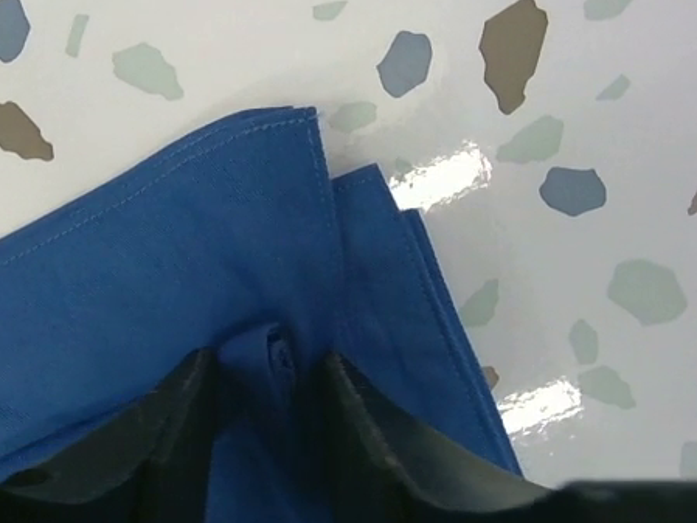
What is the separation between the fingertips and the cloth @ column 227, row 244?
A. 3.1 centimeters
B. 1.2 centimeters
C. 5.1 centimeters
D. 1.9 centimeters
A.
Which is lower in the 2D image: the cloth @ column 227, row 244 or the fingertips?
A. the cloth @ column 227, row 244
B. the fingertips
B.
